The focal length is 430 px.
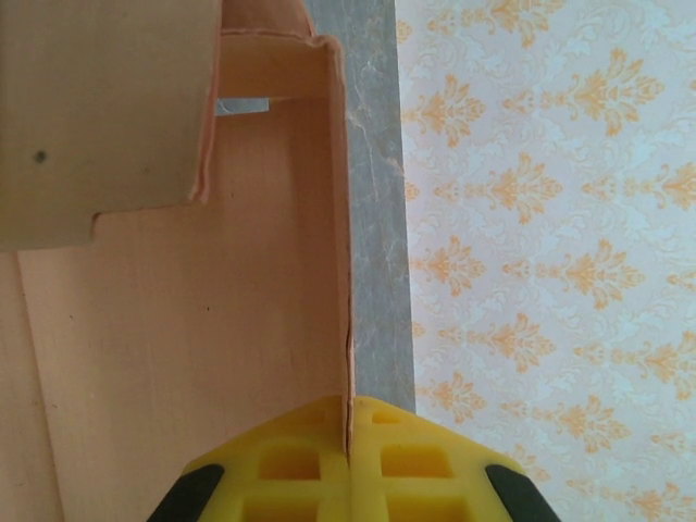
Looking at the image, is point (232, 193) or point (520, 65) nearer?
point (232, 193)

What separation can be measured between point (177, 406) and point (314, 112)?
3.60 inches

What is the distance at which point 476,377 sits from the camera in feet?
1.406

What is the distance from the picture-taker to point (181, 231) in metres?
0.112

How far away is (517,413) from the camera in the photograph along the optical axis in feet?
1.372

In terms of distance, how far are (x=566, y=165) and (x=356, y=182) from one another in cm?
17.5

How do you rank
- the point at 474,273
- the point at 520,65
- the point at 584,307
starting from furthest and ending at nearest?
the point at 474,273 → the point at 584,307 → the point at 520,65

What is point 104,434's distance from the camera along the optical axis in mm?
127

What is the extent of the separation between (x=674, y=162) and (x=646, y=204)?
34mm

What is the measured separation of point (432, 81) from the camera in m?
0.373

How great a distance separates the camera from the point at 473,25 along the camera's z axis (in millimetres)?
346

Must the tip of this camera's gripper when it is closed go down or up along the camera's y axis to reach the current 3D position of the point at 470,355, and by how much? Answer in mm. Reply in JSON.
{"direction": "down", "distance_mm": 63}

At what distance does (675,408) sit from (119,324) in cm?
42.1

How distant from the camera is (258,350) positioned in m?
0.117

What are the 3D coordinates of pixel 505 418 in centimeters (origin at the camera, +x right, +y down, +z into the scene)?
(15.4, 16.2, 42.6)

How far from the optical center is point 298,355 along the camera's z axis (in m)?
0.116

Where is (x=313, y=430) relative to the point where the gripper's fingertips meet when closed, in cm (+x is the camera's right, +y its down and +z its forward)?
(-0.7, -0.5, -1.8)

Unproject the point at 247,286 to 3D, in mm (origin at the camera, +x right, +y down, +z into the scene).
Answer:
(-28, 8, 114)

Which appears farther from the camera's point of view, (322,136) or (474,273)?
(474,273)

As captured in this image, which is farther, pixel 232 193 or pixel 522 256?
pixel 522 256

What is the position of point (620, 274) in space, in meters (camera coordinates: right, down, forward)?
(0.219, 0.014, 0.344)

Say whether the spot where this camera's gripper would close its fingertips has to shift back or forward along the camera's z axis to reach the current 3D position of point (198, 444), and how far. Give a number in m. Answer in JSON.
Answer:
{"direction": "forward", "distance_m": 0.031}

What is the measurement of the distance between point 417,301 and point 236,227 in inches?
13.56

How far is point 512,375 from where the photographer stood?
0.410 meters

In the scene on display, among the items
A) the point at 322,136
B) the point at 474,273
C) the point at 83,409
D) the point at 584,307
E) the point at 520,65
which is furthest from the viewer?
the point at 474,273

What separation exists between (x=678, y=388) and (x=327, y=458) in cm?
39.7

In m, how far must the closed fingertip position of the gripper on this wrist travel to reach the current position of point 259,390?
0.037
